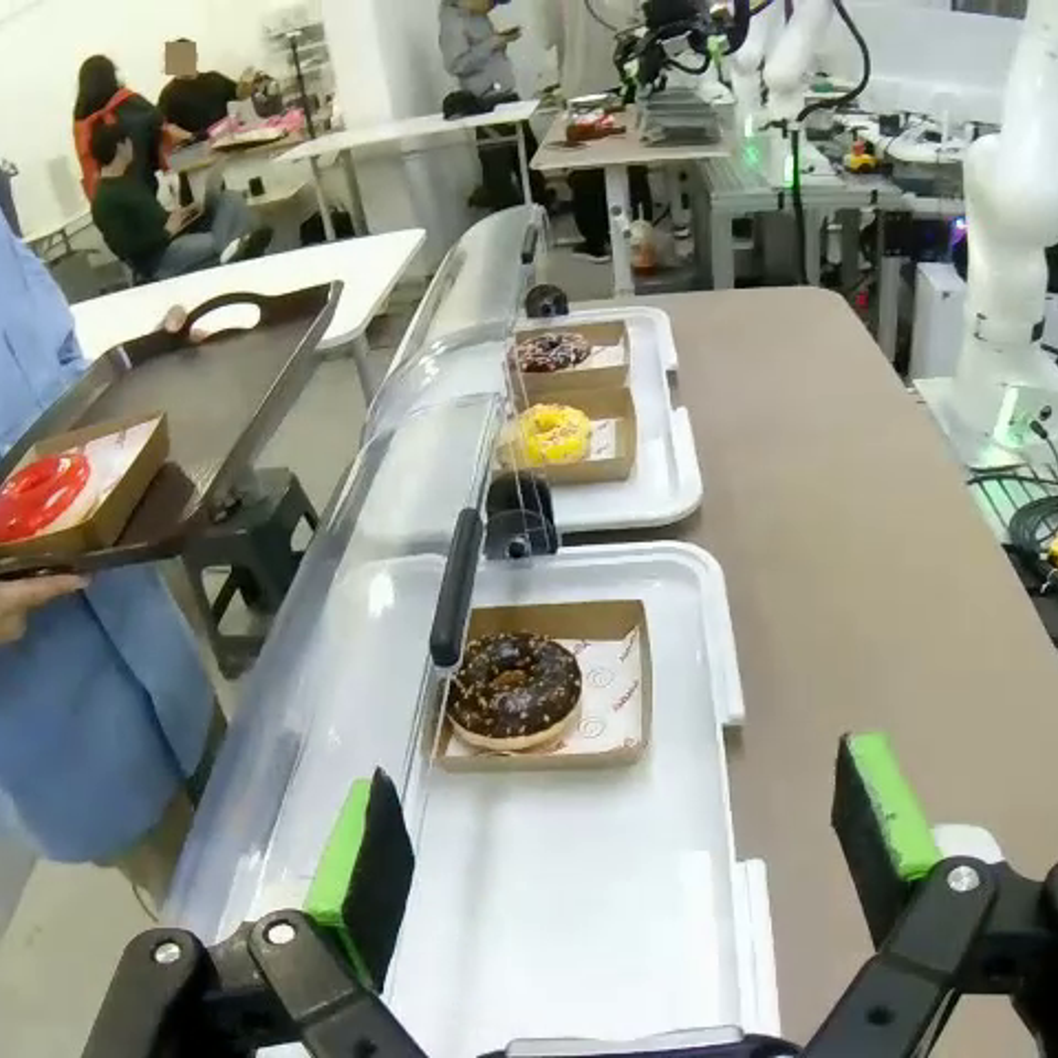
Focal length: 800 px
Find the true width of the chocolate donut at <514, 695>.
a) 13 cm
b) 19 cm
c) 9 cm
d) 28 cm
c)
The yellow donut at <549, 430> and the red-glazed donut at <40, 494>: which one is nearer to the camera?
a) the red-glazed donut
b) the yellow donut
a)
how far is the chocolate donut at <514, 695> from the yellow donut at <549, 430> in real life
a) 33 cm
b) 17 cm
a)
